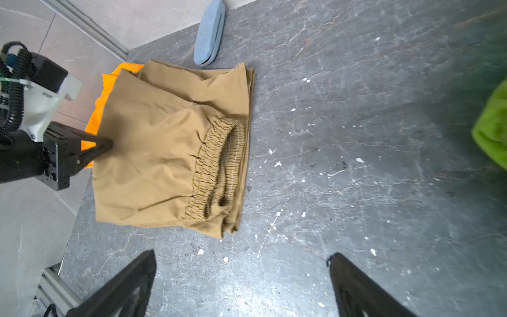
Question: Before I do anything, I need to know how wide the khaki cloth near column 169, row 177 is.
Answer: 27.5 cm

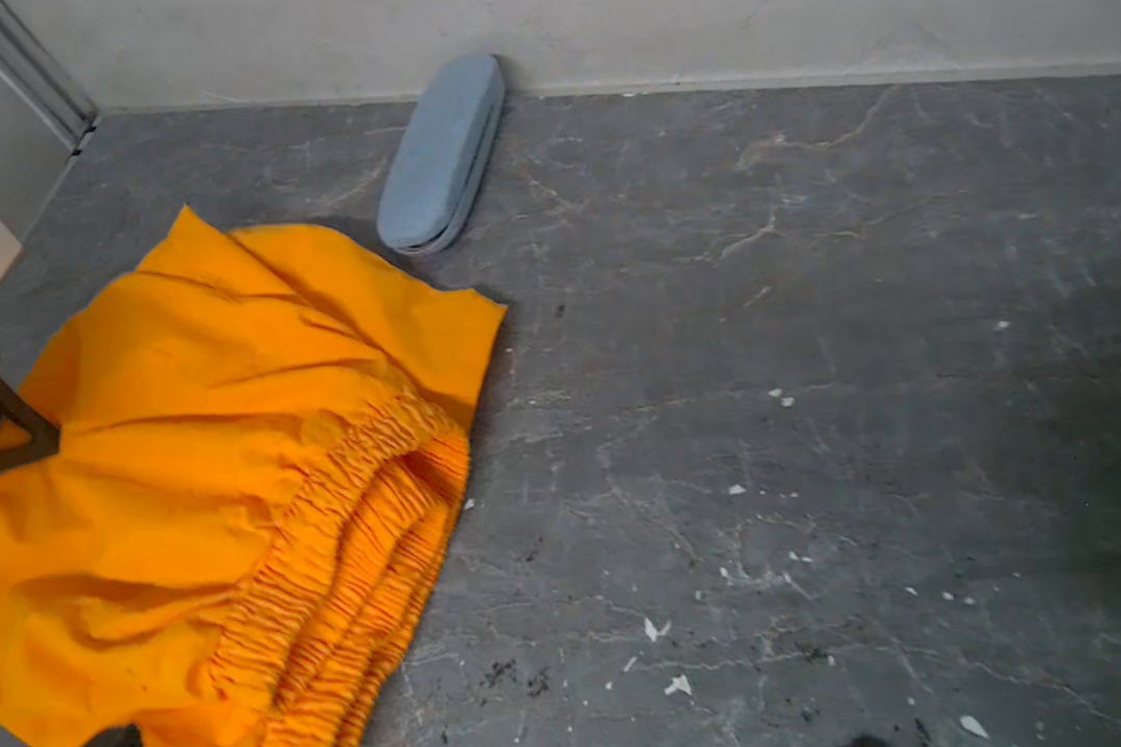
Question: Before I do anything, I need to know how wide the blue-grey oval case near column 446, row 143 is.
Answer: 6.3 cm

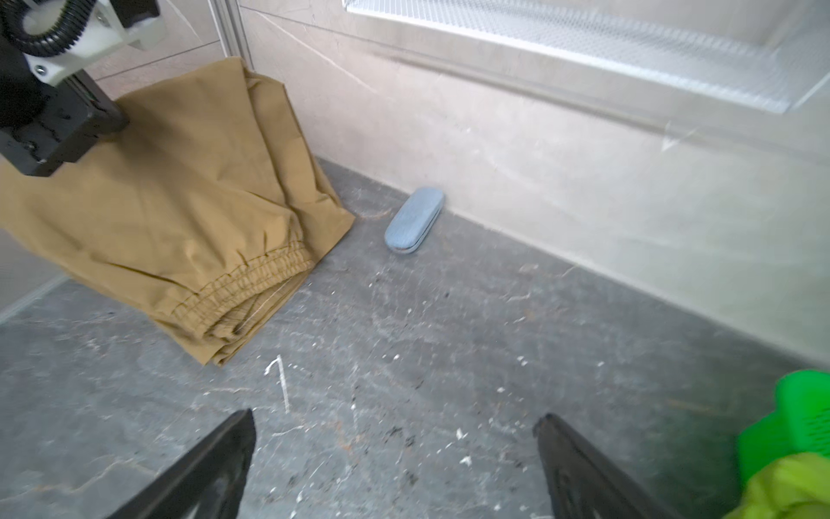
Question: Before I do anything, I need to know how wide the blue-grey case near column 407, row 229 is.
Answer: 6.3 cm

